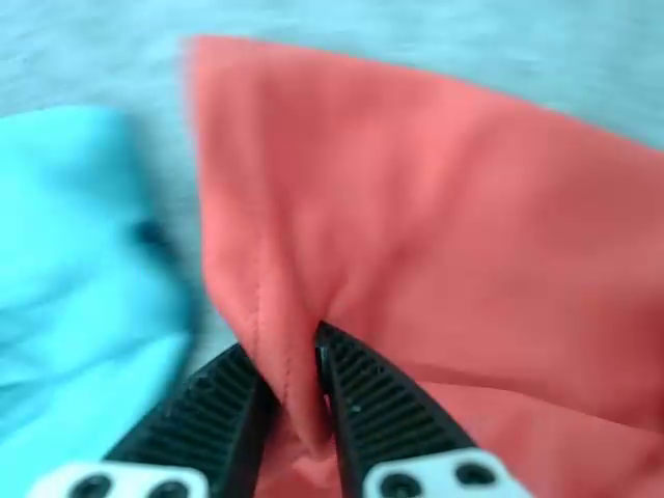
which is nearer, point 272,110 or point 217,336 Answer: point 272,110
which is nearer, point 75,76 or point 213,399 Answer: point 213,399
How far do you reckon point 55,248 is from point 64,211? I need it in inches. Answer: 0.4
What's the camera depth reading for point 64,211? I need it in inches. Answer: 5.6
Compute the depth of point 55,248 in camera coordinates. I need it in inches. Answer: 5.5
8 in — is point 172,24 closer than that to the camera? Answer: Yes.
